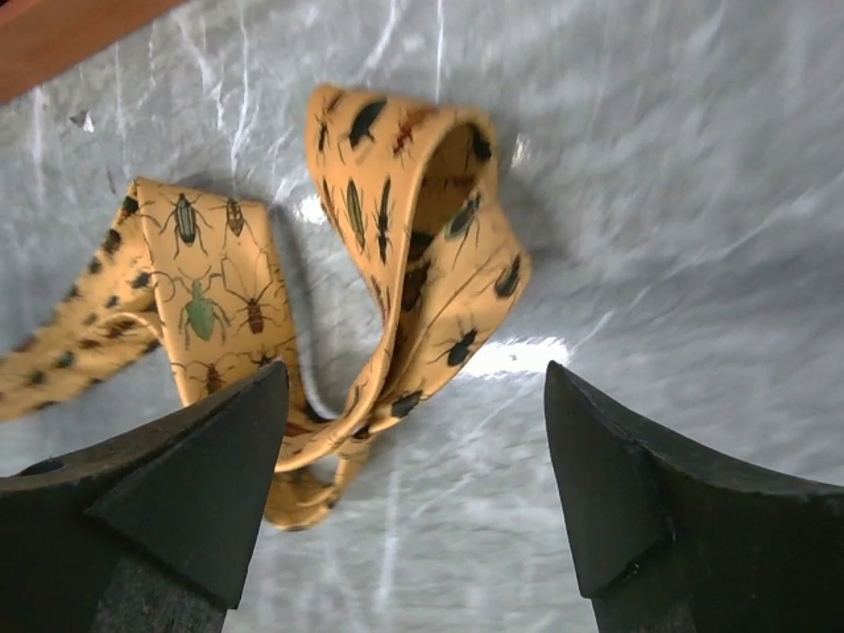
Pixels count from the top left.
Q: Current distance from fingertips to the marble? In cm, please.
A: That's about 12.7 cm.
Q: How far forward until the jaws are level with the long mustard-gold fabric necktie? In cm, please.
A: About 7.5 cm along the axis.
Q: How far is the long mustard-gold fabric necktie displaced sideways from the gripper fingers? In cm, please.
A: Probably 10.4 cm to the left.
